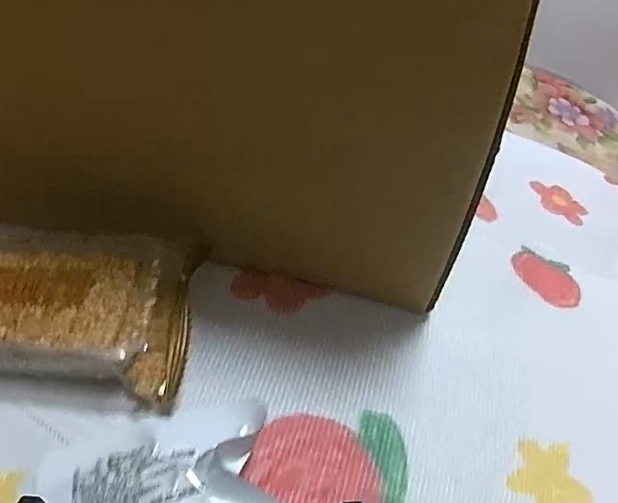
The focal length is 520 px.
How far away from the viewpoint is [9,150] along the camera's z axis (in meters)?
0.159

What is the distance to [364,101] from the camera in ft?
0.427

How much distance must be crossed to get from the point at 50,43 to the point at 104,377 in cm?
10.0

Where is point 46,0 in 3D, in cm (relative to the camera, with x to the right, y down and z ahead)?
(-6.6, -7.5, 11.9)

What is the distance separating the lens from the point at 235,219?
167 mm

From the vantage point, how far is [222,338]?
0.160 m

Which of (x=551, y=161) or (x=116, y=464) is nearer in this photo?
(x=116, y=464)

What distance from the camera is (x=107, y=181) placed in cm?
16.4

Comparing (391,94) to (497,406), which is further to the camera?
(497,406)

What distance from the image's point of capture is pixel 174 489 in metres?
0.104

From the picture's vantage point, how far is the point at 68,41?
128 millimetres

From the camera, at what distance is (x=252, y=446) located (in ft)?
0.429

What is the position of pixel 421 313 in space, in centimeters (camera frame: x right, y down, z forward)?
(4.0, 2.0, 17.9)

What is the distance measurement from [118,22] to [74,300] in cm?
8.3

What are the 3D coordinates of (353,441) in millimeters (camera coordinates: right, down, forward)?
(14, 53, 139)

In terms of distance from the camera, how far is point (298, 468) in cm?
13.1

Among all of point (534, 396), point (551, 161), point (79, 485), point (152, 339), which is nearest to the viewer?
point (79, 485)

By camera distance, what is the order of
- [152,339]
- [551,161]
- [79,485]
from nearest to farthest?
[79,485]
[152,339]
[551,161]

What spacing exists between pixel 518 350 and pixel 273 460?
0.098 meters

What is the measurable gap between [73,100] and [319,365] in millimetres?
112

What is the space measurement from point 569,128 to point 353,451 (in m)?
1.091
